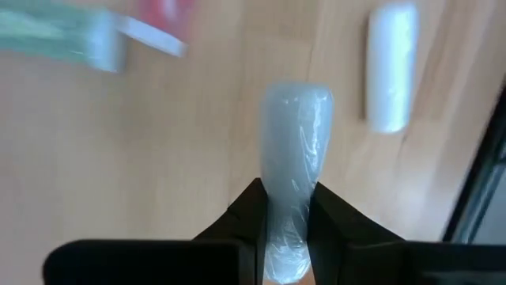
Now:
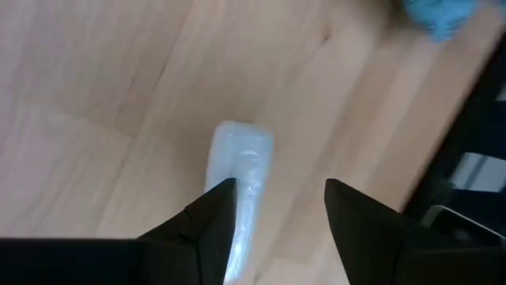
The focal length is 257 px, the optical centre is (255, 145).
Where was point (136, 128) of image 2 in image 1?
[292, 45]
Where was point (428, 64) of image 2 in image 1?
out of view
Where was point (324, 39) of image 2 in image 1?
out of view
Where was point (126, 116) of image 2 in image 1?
[285, 38]
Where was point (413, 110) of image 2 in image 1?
out of view
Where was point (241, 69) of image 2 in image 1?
out of view
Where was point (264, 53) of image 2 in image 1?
out of view
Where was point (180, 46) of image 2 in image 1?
out of view
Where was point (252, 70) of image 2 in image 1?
out of view
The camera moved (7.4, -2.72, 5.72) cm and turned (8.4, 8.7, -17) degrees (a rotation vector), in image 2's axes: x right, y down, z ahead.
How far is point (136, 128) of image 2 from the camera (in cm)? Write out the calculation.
Same point in image 1: (292, 45)
Lens distortion: small
Without the rotation = (292, 45) rotated by (-8.4, -8.7, 17) degrees = (273, 96)
Disparity in x = 273 - 136 = 137 px
Pixels from centre = 273 - 255 = 18 px
Depth = (focal length * move right - pixels from centre * move ahead) / disparity = (257 * 7.4 - 18 * 5.72) / 137 = (1901.8 - 102.96) / 137 = 1798.84 / 137 = 13.1 cm
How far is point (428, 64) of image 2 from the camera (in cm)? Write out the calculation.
Same point in image 1: out of view, so can't triangulate
Depth: about 19.6 cm
